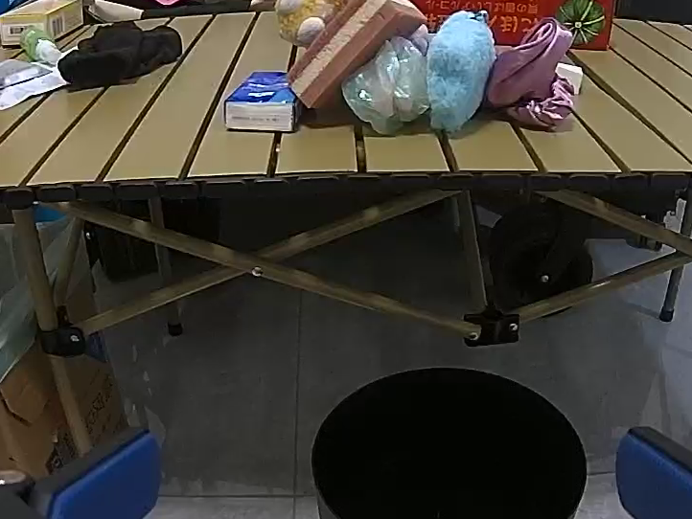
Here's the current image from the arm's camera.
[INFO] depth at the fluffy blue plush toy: 48.9 centimeters
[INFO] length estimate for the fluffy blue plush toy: 8.6 centimeters
